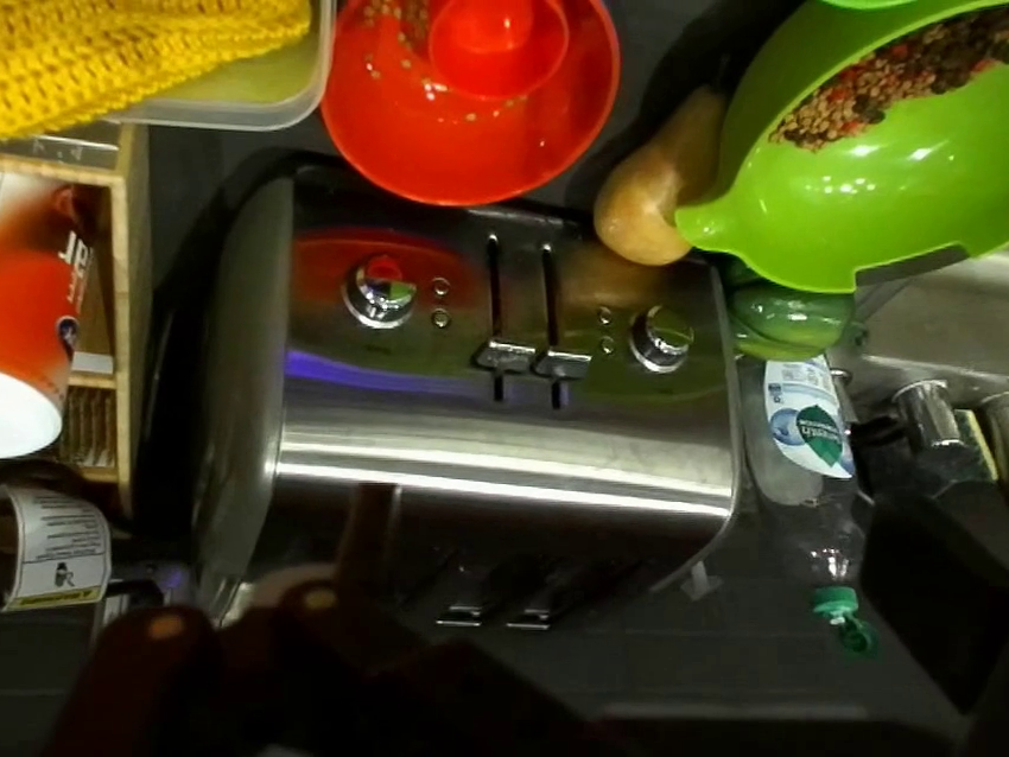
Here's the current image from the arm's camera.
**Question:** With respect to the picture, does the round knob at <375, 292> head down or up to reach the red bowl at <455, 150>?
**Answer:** up

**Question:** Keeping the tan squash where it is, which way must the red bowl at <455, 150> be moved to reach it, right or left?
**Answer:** right

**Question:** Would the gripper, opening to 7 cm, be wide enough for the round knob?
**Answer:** yep

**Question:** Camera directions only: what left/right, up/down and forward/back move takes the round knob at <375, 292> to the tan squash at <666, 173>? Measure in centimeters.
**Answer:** right by 15.1 cm, up by 6.7 cm and forward by 2.4 cm

